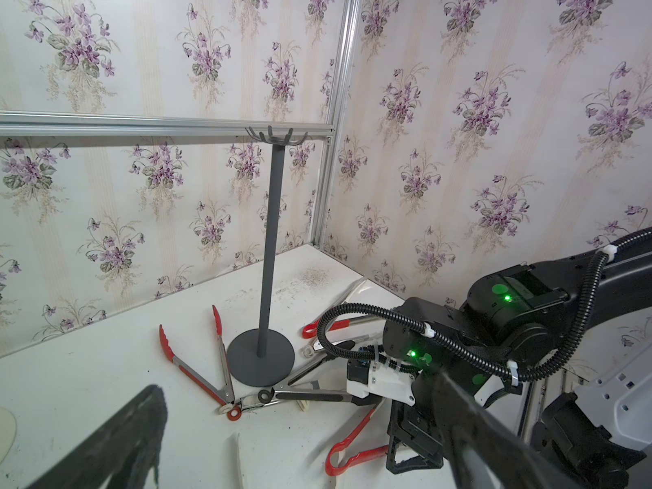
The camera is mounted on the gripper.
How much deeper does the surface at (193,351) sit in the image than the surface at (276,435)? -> Roughly 99 mm.
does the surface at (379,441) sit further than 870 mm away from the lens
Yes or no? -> No
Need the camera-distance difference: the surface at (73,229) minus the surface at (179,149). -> Estimated -111 mm.
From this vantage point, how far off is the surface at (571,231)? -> Depth: 652 mm.
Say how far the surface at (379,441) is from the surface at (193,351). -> Approximately 377 mm.
